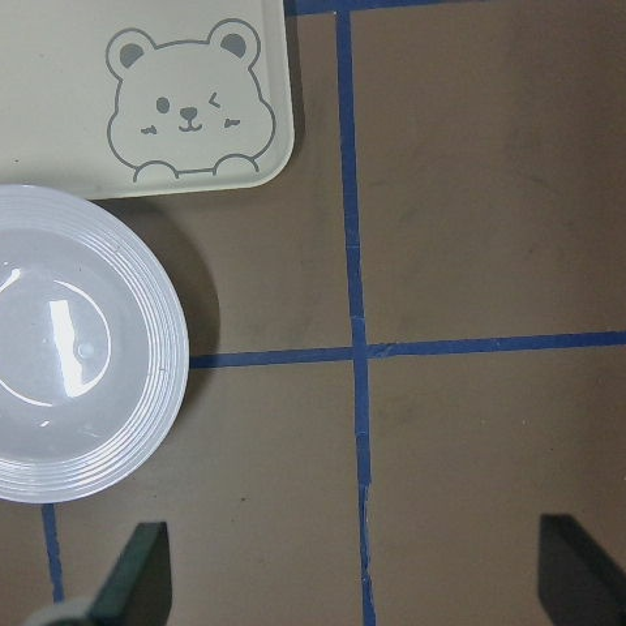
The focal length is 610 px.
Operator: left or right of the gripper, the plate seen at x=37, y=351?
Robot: Left.
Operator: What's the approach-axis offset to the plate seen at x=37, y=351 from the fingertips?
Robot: 283 mm.
